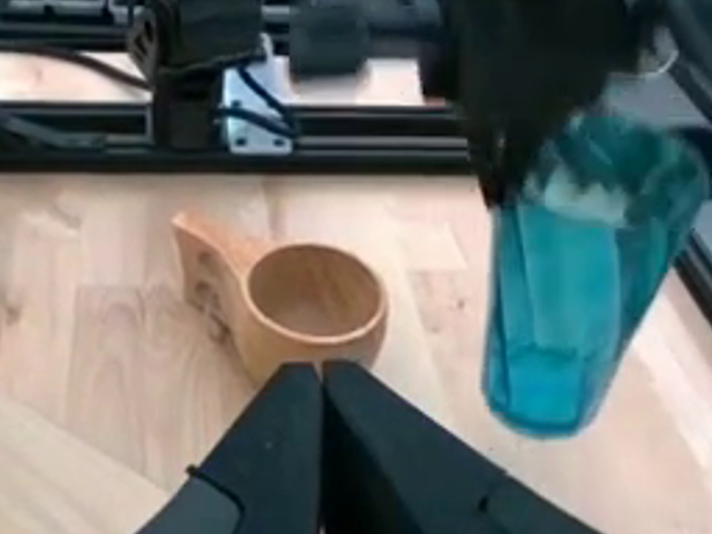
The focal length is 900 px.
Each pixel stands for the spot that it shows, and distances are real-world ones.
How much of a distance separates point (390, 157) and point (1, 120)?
305 millimetres

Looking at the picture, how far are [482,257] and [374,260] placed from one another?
0.269 feet

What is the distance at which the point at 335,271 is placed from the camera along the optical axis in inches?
22.13

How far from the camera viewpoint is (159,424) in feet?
1.724

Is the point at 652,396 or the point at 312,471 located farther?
the point at 652,396

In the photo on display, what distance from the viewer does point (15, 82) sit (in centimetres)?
74.8

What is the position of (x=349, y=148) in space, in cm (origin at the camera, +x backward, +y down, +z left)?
(-73.1, -9.6, 0.8)

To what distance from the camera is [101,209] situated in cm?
65.6

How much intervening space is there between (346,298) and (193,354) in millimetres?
104

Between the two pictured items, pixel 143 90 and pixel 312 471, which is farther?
pixel 143 90

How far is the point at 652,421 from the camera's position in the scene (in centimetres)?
59.3

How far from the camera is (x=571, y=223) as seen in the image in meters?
0.429

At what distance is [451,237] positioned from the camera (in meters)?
0.693

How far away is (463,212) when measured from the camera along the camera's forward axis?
0.718m

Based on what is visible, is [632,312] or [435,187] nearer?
[632,312]

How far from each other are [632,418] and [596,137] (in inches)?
9.69

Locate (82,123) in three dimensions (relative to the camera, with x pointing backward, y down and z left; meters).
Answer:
(-0.710, -0.117, 0.224)

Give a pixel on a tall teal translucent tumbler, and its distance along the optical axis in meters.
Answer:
[582, 279], 0.445 meters
